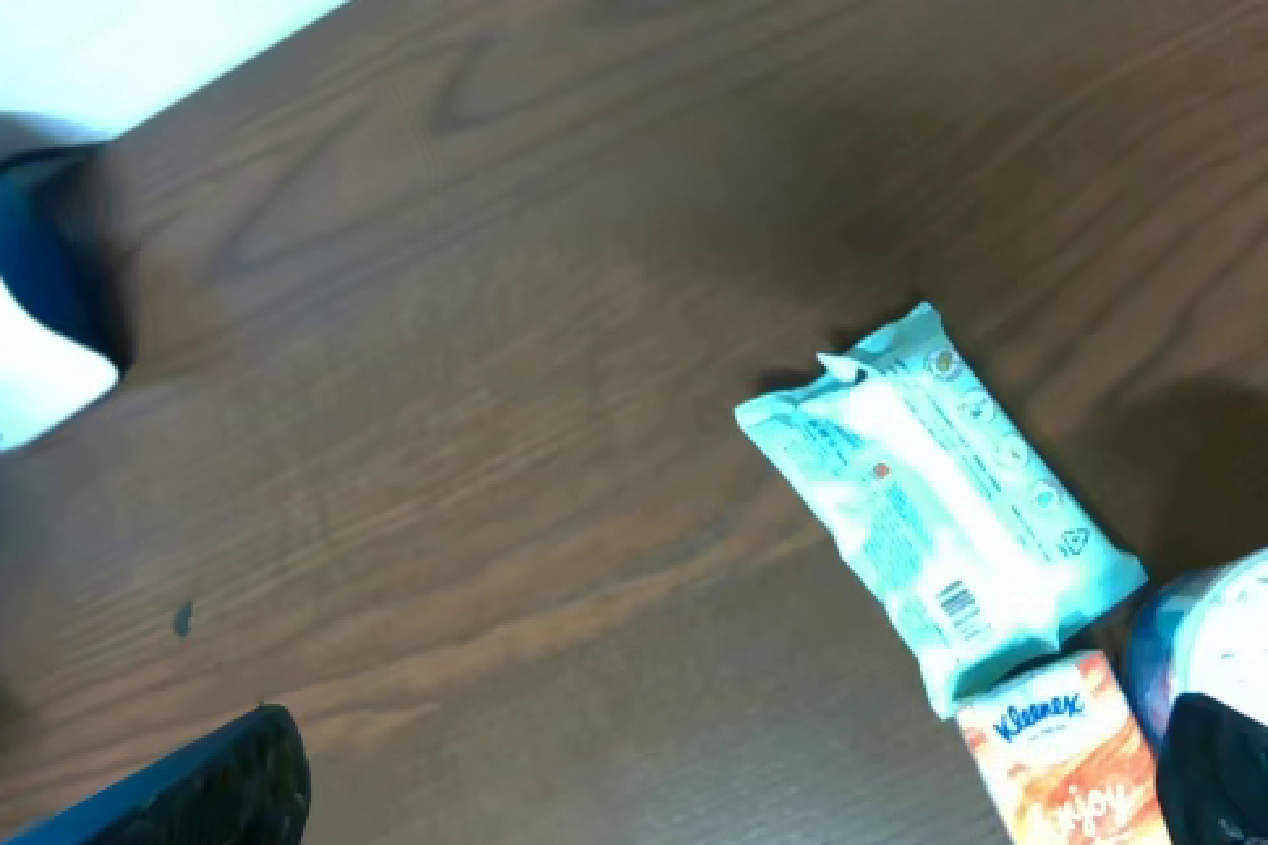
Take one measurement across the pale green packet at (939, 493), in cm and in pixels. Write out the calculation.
True size ~ 12.7 cm
Edges: (843, 353), (1049, 653)
Size in the image = sqrt((1049 - 843)**2 + (653 - 353)**2) = 364 px
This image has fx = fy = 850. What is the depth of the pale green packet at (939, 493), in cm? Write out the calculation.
Depth = focal length * true size / size in the image = 850 * 12.7 / 364 = 29.7 cm
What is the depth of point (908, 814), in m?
0.302
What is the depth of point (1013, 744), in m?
0.269
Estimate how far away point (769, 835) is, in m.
0.312
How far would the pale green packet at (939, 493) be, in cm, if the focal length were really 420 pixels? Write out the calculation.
Depth = focal length * true size / size in the image = 420 * 12.7 / 364 = 14.7 cm
